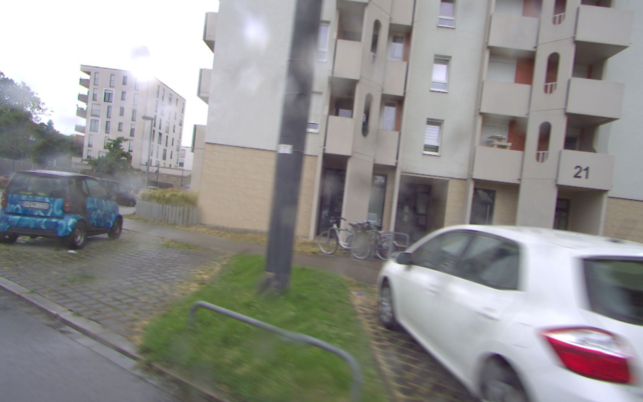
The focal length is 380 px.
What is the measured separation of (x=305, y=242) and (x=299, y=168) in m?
8.05

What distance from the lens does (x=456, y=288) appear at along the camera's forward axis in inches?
131

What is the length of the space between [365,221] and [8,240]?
1042cm

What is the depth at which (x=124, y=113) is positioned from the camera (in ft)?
247

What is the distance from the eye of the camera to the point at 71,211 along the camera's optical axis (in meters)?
7.94

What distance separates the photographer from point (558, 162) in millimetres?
14506

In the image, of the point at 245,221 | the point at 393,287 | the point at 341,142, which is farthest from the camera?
the point at 245,221

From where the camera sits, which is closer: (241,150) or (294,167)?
(294,167)

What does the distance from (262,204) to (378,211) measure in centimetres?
479

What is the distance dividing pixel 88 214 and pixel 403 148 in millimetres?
10705

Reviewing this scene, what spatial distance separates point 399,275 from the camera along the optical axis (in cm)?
464

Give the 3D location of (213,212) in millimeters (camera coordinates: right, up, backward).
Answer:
(-4190, -438, -15059)

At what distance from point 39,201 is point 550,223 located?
16.0 metres

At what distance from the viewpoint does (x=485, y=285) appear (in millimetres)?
2974

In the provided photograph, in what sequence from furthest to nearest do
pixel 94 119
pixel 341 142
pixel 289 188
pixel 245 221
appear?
pixel 94 119
pixel 245 221
pixel 341 142
pixel 289 188

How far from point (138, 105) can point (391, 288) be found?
81.3 m

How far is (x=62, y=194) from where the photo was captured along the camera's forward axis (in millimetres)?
8064

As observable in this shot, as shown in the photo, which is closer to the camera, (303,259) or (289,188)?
(289,188)

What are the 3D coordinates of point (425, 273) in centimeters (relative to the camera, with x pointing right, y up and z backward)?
(112, -75, -404)

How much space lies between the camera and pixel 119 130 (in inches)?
2971

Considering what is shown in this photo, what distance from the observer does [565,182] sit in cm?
1426

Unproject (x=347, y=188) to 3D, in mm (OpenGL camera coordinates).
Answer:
(954, 417, -13866)

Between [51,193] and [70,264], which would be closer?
[70,264]
